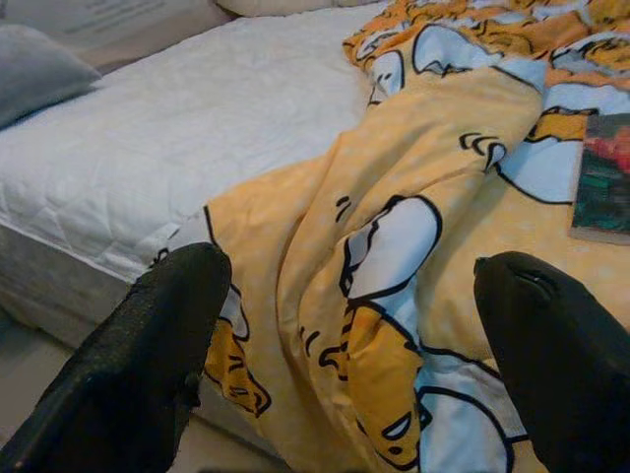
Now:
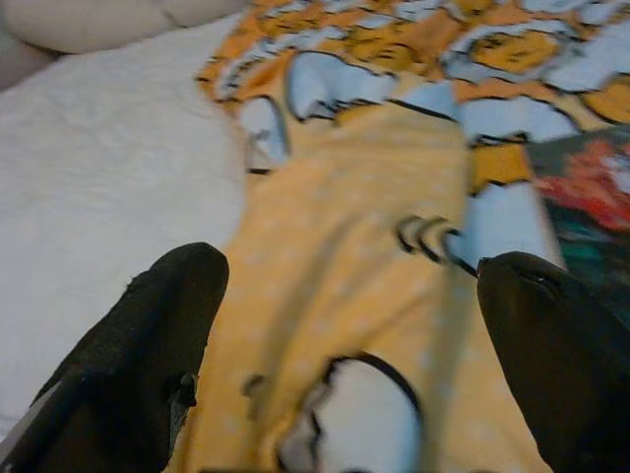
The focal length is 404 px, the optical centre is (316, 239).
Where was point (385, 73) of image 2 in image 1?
[497, 52]
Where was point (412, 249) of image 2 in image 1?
[468, 147]
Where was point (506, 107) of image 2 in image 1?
[590, 91]
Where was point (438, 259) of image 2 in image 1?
[483, 154]
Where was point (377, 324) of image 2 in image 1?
[430, 181]
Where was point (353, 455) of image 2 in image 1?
[394, 240]
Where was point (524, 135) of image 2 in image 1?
[595, 111]
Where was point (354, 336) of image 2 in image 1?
[414, 185]
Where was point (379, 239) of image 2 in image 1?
[448, 138]
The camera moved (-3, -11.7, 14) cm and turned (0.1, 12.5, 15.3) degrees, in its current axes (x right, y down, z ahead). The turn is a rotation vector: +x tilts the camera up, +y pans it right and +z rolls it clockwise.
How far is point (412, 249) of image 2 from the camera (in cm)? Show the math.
Same point in image 1: (468, 147)
Lens distortion: small
Corrected for the turn = (468, 147) rotated by (-0.1, -12.5, -15.3) degrees = (347, 128)
Shift in y = 128 − 249 = -121 px
Pixels from centre = 128 − 239 = -111 px
Depth = (focal length × move down − pixels from centre × move ahead) / shift = (404 × (-11.7) − (-111) × 14) / (-121) = (-4726.8 − (-1554)) / (-121) = -3172.8 / (-121) = 26.2 cm
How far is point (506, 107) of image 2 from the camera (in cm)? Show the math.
Same point in image 1: (590, 91)
Lens distortion: small
Corrected for the turn = (590, 91) rotated by (-0.1, -12.5, -15.3) degrees = (435, 57)
Shift in x = 435 − 506 = -71 px
Pixels from centre = 435 − 316 = 119 px
Depth = (focal length × move right − pixels from centre × move ahead) / shift = (404 × (-3) − 119 × 14) / (-71) = (-1212 − 1666) / (-71) = -2878 / (-71) = 40.5 cm
